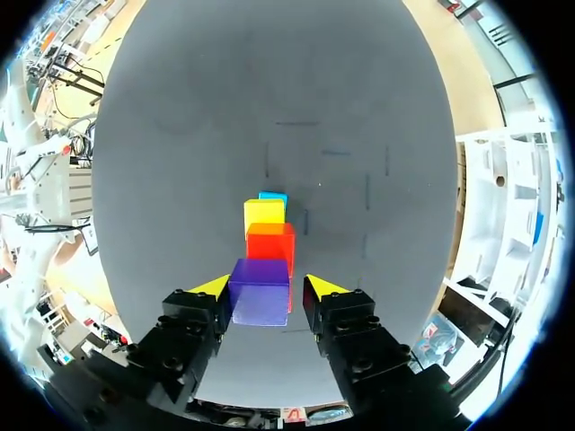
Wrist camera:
Looking at this photo, is the spot at pixel <287, 358> or the spot at pixel <118, 149> farther from where the picture was taken?
a. the spot at pixel <118, 149>
b. the spot at pixel <287, 358>
Answer: b.
What's the spatial distance between the spot at pixel <215, 223> and the spot at pixel <217, 144>?
a. 100mm
b. 49mm
Answer: a.
Judge whether the spot at pixel <215, 223> lies more than 100mm away from the camera.
a. No
b. Yes
Answer: b.
Of the spot at pixel <296, 150> and the spot at pixel <137, 326>, which sits deeper in the scene?
a. the spot at pixel <137, 326>
b. the spot at pixel <296, 150>
Answer: a.
